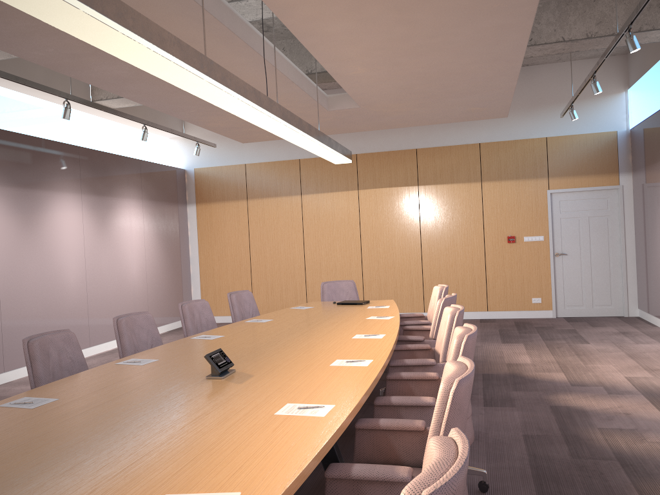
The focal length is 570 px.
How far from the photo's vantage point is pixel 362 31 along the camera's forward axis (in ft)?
14.5

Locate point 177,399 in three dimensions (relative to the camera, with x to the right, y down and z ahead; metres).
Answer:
(-0.75, 0.75, 2.82)

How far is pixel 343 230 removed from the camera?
10493mm

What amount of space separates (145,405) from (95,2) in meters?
1.79

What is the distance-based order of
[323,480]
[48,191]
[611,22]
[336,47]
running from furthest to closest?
1. [48,191]
2. [611,22]
3. [336,47]
4. [323,480]

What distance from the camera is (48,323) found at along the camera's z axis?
751 cm

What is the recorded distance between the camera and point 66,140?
8.48 meters

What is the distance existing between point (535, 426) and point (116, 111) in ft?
19.1

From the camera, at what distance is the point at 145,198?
9848 mm

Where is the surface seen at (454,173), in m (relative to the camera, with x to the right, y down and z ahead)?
(2.18, -1.29, 9.97)

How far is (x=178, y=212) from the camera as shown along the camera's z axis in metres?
10.9

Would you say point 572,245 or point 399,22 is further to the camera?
point 572,245

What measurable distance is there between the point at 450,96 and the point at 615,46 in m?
1.80

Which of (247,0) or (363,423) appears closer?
(363,423)

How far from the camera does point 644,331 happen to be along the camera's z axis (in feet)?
26.2

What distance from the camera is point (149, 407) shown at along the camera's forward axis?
2700mm

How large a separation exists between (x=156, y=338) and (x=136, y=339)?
226 millimetres

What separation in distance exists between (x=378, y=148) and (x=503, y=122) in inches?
86.0

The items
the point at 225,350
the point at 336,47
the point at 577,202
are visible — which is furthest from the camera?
the point at 577,202

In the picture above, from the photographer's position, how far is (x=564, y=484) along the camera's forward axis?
334 centimetres

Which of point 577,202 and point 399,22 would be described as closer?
point 399,22

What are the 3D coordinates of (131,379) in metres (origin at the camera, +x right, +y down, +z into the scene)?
(-1.15, 0.76, 3.30)

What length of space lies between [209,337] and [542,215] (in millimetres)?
6856
